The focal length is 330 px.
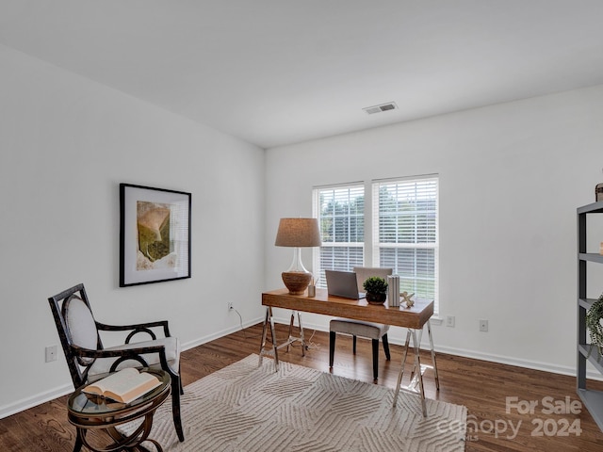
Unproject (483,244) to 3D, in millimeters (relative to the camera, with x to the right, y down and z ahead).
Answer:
(1893, 191, 3393)

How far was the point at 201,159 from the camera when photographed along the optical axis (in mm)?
3926

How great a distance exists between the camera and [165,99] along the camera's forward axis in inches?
128

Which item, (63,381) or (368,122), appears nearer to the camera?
(63,381)

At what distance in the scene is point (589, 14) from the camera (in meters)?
2.00

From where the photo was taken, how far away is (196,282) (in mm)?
3844

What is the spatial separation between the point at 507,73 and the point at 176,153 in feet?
10.7

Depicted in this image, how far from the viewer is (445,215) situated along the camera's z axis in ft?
11.8

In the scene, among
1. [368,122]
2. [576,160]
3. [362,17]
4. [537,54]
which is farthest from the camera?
[368,122]

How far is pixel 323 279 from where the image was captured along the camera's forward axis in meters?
4.51

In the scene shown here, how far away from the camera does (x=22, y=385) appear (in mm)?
2422

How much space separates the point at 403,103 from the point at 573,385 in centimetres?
294

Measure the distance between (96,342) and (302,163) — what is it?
3.24 metres

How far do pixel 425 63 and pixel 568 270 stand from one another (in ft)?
7.52

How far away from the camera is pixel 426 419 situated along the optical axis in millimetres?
2256

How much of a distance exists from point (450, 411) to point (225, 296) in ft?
9.27

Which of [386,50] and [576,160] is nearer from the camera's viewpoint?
[386,50]

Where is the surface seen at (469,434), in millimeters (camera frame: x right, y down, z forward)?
(1084, 1345, 2105)

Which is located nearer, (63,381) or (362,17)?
(362,17)

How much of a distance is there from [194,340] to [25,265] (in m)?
1.87

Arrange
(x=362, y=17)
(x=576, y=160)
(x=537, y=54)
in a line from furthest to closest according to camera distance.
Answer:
(x=576, y=160) > (x=537, y=54) > (x=362, y=17)

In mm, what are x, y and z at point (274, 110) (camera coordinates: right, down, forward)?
(-289, -1243, 3518)

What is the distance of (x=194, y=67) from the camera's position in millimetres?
2631
